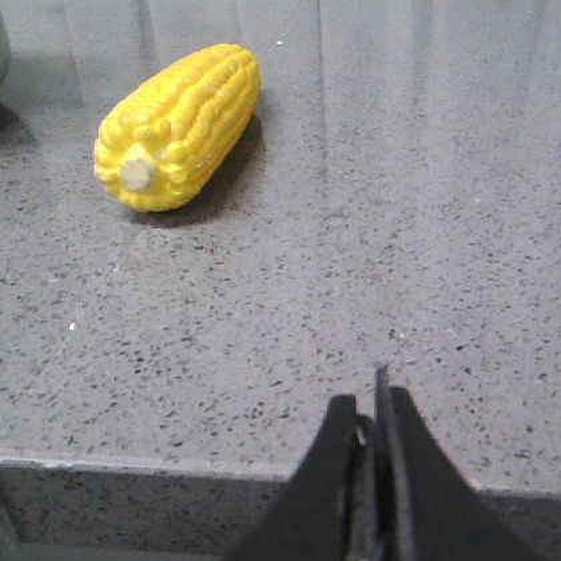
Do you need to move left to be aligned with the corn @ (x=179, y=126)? Yes.
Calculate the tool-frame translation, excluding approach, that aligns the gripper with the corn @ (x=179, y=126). 3.1 in to the left, 1.1 in up.
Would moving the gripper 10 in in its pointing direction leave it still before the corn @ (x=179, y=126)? No.
